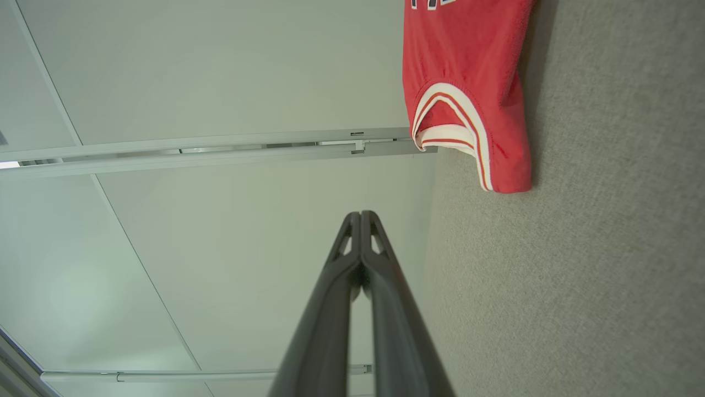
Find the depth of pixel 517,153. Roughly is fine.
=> 16cm
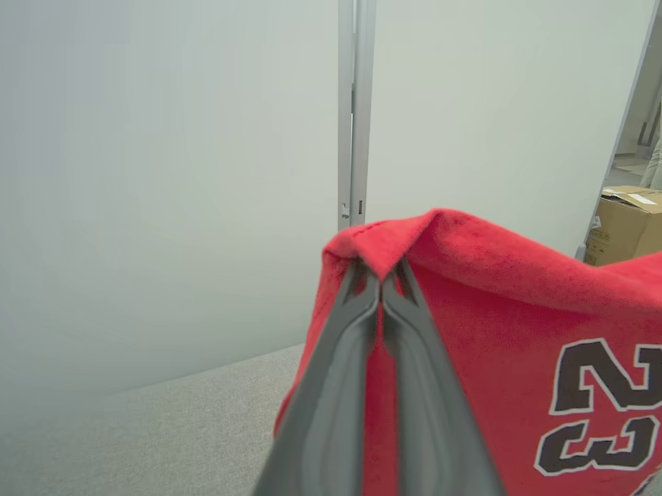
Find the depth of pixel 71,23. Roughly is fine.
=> 38cm
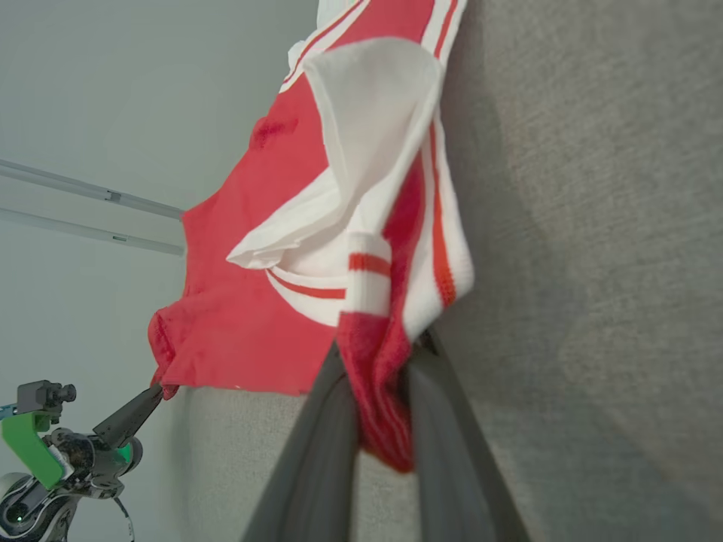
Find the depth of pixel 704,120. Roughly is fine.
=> 8cm
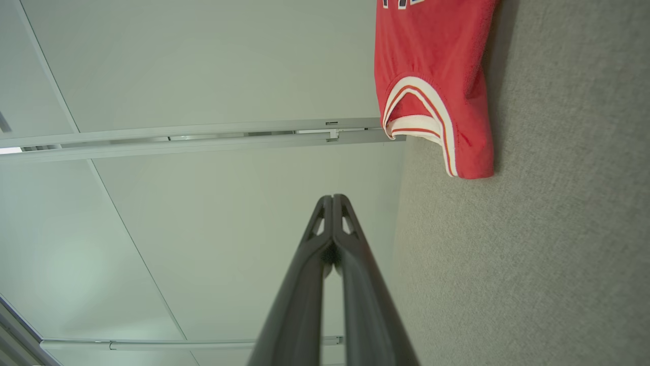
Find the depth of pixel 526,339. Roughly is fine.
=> 15cm
